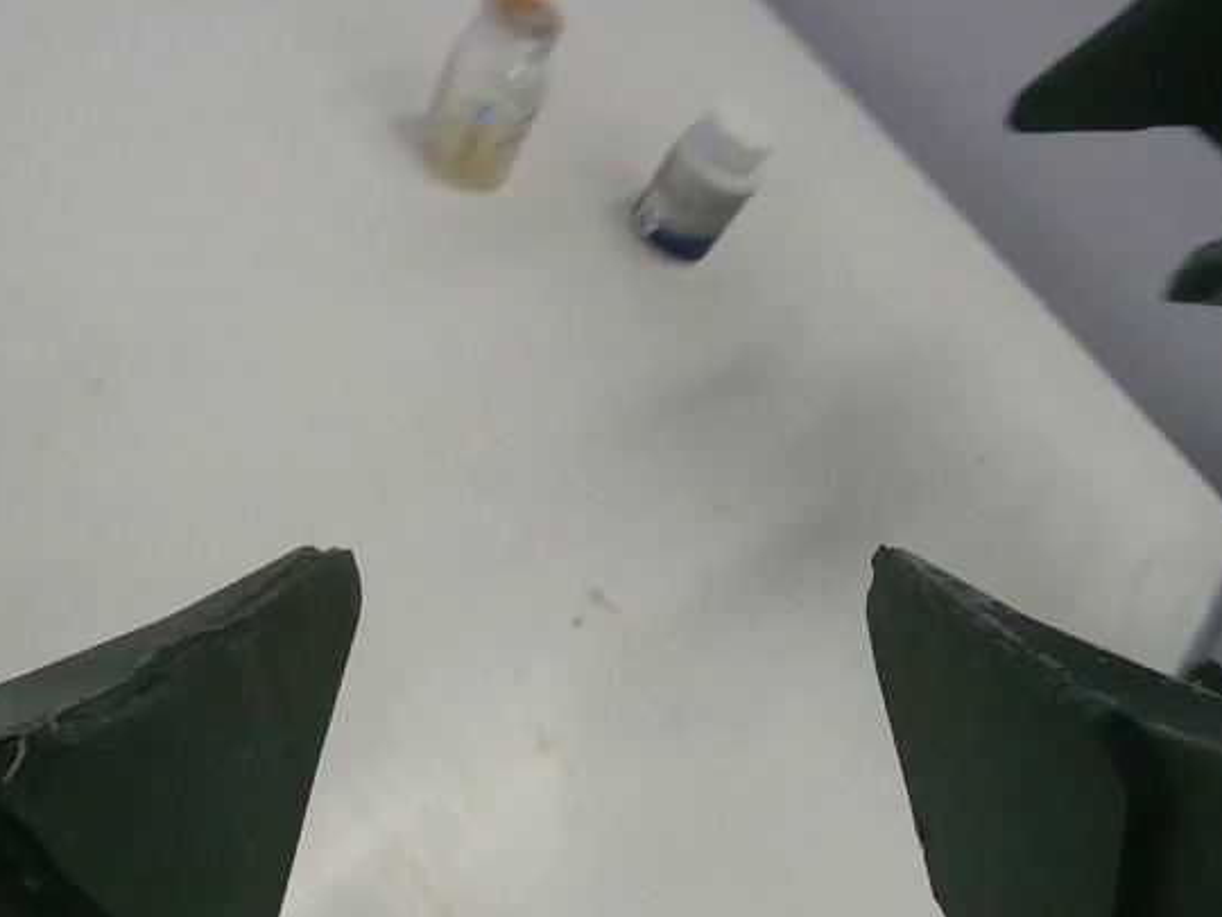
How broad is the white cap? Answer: Roughly 3.7 centimetres
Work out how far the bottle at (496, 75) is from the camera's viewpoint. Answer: Roughly 42.1 centimetres
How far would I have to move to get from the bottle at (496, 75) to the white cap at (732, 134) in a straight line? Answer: Roughly 12.1 centimetres
